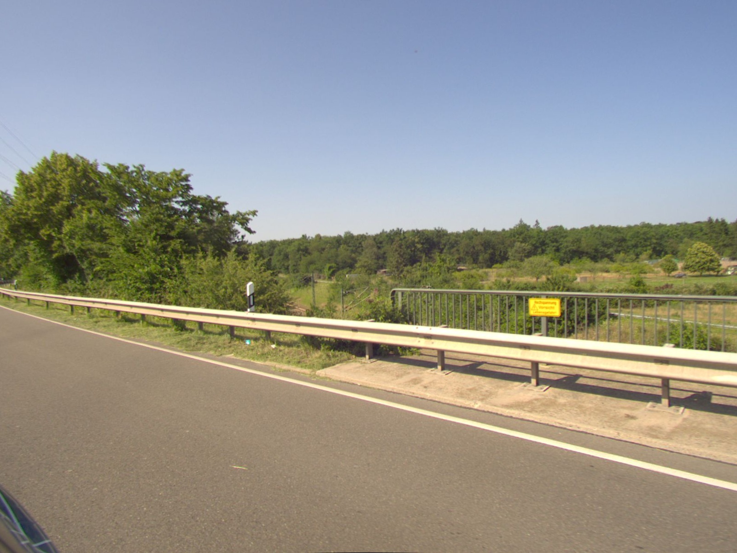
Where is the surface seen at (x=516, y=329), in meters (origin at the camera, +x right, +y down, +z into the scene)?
(2.07, 0.72, 6.42)

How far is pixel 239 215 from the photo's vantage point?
83.1ft

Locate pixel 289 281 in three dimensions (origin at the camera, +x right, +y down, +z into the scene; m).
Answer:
(-3.12, 0.21, 18.13)

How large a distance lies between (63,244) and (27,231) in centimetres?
507

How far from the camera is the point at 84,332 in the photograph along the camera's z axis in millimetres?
11984

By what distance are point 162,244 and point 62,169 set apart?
14010mm

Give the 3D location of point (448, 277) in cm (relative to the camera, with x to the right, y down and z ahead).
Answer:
(1287, 9, 7381)

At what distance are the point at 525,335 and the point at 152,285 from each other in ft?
57.1

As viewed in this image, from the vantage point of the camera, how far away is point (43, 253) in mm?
31593

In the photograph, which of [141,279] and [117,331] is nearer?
[117,331]

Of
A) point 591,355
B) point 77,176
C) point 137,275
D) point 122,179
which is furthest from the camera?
point 591,355

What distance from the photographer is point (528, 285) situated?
5518 cm

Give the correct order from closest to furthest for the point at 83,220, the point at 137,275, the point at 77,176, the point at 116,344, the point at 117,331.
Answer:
the point at 116,344 → the point at 117,331 → the point at 137,275 → the point at 83,220 → the point at 77,176

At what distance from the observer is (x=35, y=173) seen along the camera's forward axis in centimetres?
2929

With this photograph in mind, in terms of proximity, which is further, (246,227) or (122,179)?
(246,227)

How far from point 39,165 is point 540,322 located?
47479 mm

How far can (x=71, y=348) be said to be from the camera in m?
9.31

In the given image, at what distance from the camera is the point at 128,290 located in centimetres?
1952

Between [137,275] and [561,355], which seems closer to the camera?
[137,275]

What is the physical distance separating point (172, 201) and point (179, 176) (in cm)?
192

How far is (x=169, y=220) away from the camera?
73.1 feet

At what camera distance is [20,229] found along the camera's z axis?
28828 mm

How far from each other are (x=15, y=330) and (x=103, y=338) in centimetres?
383
